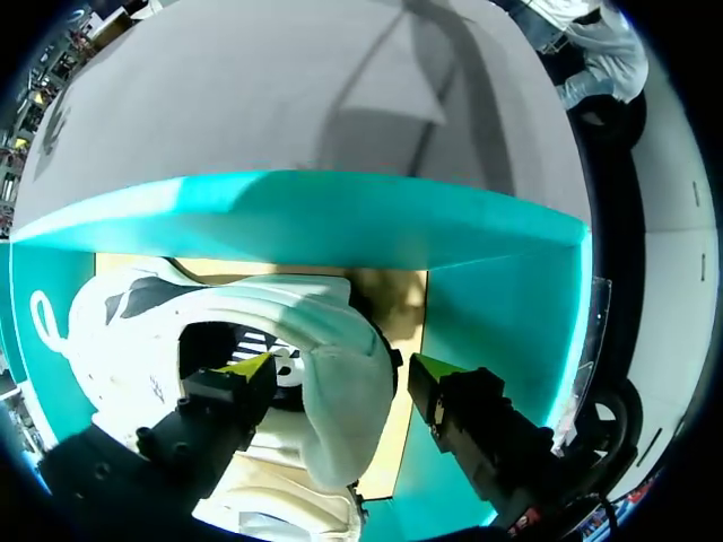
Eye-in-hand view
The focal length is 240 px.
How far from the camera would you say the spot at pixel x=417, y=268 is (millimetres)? 158 mm
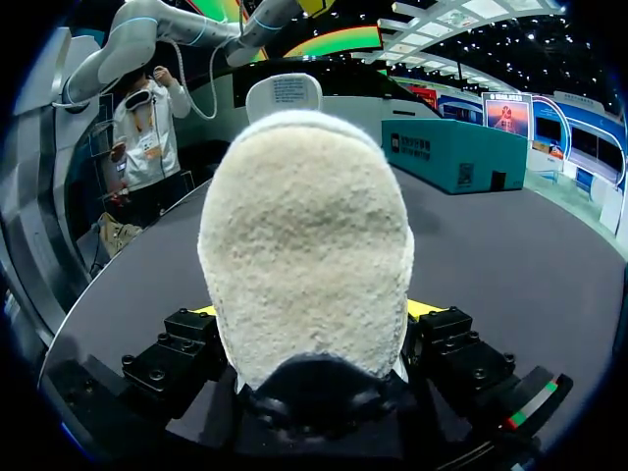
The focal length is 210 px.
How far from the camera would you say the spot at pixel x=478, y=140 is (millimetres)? 284 mm
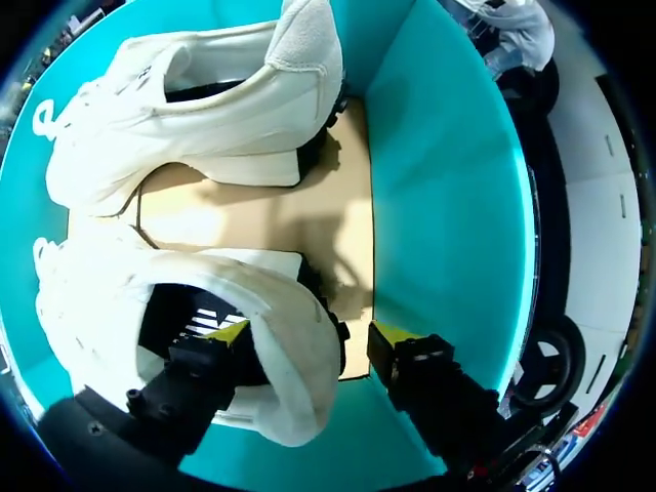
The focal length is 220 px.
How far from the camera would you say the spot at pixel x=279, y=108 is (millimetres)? 86 mm
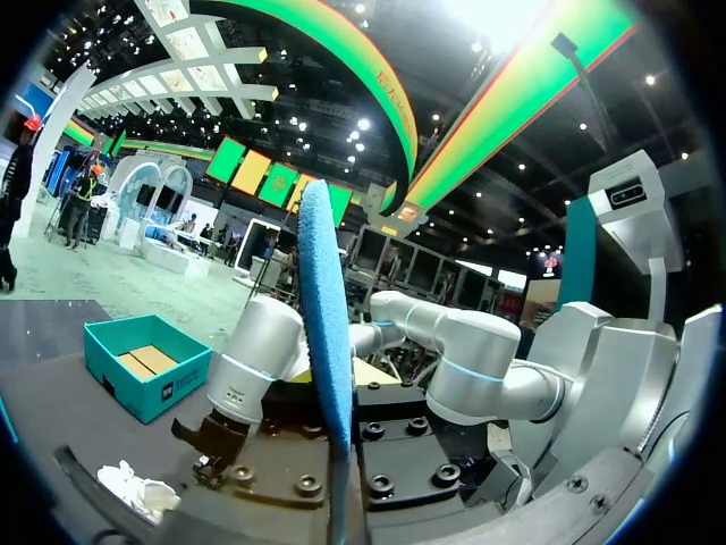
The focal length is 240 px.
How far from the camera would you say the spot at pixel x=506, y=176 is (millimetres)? 4895 mm
